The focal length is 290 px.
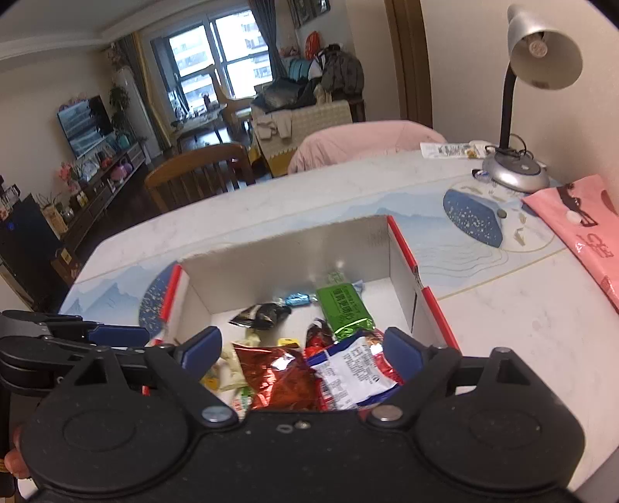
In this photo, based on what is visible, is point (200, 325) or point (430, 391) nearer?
point (430, 391)

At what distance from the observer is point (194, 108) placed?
400.0 cm

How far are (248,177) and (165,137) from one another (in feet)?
13.414

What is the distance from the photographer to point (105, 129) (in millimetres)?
3136

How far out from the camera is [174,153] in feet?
12.979

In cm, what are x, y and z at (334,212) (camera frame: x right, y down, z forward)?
(5.8, -9.9, 54.8)

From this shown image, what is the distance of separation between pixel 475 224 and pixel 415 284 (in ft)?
0.895

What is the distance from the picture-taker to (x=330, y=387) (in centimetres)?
25.3

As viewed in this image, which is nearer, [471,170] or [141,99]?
[471,170]

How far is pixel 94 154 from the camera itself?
114.64 inches

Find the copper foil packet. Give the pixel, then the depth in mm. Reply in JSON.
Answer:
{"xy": [279, 377], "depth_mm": 260}

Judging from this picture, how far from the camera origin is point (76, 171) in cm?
246.5

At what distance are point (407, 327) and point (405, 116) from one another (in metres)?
2.193

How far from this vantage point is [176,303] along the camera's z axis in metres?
0.315

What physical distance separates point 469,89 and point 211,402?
1.109 meters

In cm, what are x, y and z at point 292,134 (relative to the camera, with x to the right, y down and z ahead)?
(-8.2, -90.5, 187.9)

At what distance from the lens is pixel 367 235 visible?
351 mm

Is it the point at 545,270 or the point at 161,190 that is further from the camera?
the point at 161,190
